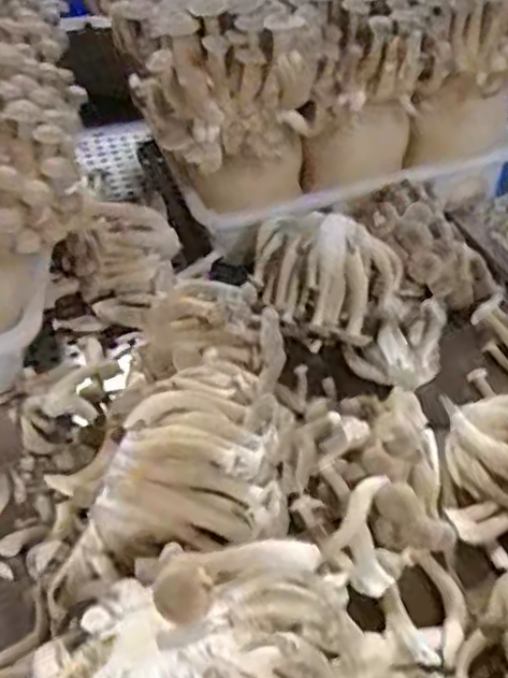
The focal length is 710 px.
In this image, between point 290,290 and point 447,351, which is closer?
point 290,290

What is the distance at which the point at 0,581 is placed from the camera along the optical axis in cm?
57.6

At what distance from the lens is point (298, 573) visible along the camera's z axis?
0.411 meters

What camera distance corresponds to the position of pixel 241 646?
0.373 meters

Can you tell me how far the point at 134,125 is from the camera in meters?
1.168

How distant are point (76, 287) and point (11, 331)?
15.3cm

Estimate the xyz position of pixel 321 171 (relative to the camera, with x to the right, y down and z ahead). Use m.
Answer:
(0.082, -0.204, 0.849)

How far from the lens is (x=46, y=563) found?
546 mm

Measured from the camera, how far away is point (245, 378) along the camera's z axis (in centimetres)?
54.1

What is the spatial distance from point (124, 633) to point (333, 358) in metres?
0.431

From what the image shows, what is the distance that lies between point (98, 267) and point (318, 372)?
272 mm

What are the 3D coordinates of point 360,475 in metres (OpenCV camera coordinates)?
(0.085, 0.108, 0.573)

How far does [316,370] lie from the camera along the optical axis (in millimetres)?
791

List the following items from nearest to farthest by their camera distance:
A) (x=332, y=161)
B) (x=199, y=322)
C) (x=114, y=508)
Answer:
(x=114, y=508) < (x=199, y=322) < (x=332, y=161)

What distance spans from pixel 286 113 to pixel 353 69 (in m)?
0.088

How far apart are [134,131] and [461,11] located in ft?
1.978

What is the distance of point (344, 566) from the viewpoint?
53.8 cm

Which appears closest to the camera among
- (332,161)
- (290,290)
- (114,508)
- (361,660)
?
(361,660)

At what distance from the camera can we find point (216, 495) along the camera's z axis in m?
0.464

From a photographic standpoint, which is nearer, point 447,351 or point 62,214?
point 62,214

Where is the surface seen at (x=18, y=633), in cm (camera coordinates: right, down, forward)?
(-16.9, 21.1, 54.1)

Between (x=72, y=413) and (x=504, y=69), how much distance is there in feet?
1.973
